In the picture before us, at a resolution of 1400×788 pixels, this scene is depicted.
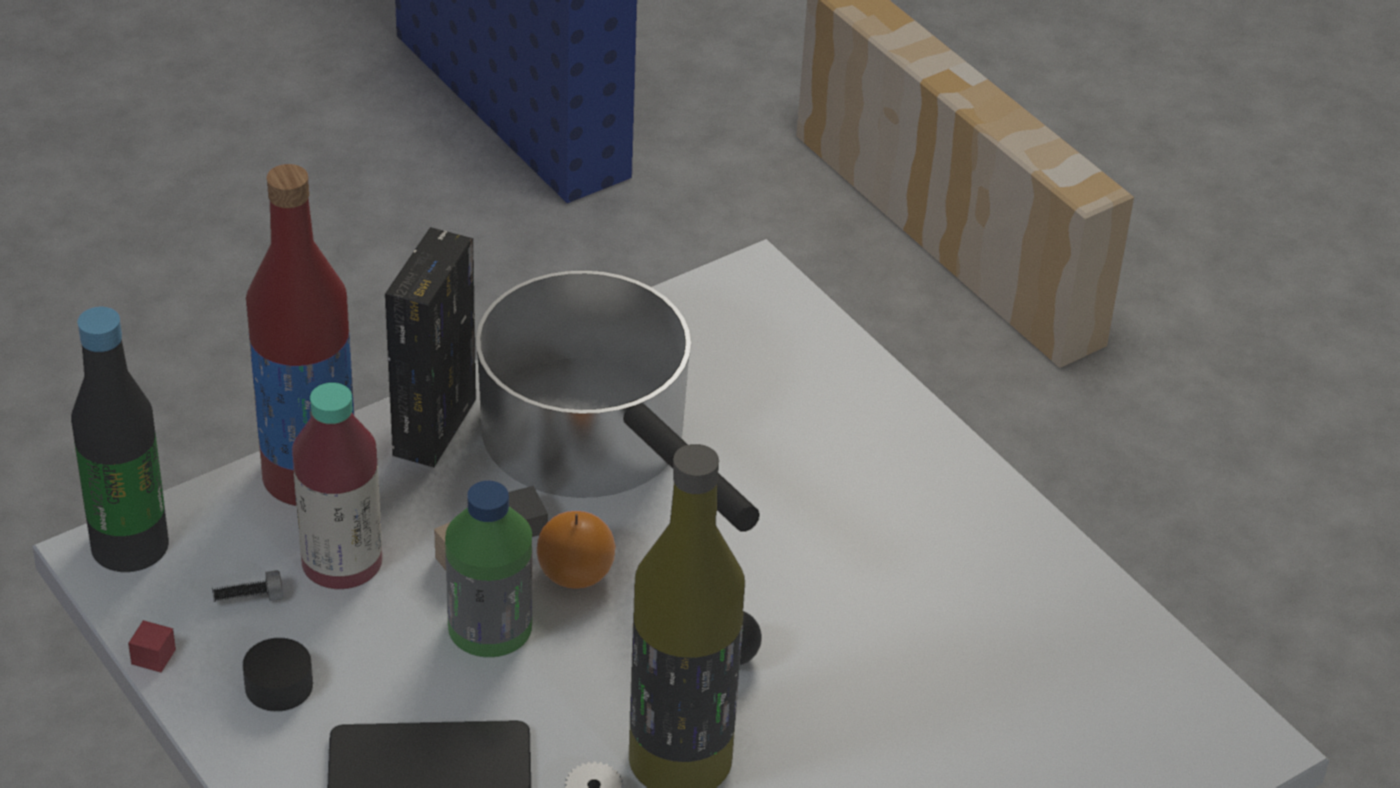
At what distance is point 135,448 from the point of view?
2.091 m

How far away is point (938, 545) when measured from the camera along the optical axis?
2.226m

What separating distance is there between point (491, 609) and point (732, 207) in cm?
166.5

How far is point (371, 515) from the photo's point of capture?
213.3 centimetres

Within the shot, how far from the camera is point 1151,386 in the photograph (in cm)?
346.4

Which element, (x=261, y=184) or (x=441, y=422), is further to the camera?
(x=261, y=184)

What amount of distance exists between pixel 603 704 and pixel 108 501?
0.401 m

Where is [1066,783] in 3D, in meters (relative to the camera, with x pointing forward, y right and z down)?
(2.053, 0.266, 0.283)

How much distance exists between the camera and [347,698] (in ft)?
6.843

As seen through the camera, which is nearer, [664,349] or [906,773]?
[906,773]

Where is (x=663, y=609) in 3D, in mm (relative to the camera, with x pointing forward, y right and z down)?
(1904, -25, 145)

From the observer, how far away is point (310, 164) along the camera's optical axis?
3720 mm

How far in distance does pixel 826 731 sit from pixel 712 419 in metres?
0.342

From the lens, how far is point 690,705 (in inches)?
77.21

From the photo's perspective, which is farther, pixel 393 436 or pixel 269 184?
pixel 393 436

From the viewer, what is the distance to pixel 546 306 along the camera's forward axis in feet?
7.611

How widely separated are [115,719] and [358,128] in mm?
1056
